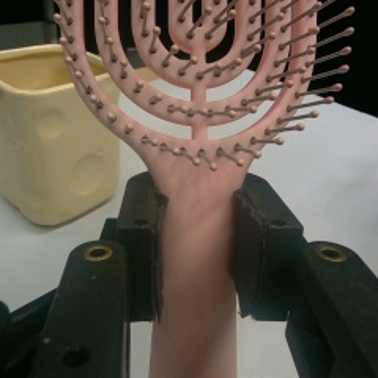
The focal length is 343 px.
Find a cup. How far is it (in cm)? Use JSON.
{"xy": [41, 134], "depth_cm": 20.7}
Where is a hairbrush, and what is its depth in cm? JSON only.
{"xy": [197, 150], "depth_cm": 8.5}
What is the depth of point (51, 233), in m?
0.257
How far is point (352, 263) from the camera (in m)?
0.066
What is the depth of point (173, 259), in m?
0.090
